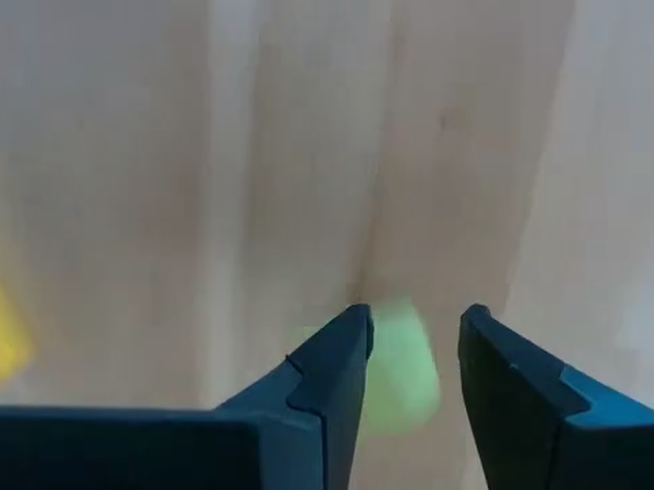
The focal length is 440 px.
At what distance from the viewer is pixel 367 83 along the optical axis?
0.117 m

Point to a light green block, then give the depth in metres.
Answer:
(401,368), 0.143 metres

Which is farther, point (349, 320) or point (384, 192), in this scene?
point (384, 192)

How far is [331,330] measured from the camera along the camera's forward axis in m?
0.088

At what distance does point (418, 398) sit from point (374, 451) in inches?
1.00

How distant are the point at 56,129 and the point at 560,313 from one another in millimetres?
157

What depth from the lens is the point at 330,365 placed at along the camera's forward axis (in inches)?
2.86

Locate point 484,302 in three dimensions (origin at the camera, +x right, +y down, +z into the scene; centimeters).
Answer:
(5.1, 1.9, 13.8)

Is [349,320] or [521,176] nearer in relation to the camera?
[349,320]

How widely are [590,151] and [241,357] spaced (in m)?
0.123

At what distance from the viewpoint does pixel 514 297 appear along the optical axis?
0.138 m

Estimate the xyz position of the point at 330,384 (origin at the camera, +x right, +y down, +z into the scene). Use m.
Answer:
(0.001, 0.021, 0.066)

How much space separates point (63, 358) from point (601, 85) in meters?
0.175

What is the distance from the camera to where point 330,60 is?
0.115 m

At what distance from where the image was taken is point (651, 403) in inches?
6.10

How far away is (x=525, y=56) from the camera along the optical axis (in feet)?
0.383

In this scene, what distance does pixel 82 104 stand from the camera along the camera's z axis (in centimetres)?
11.5
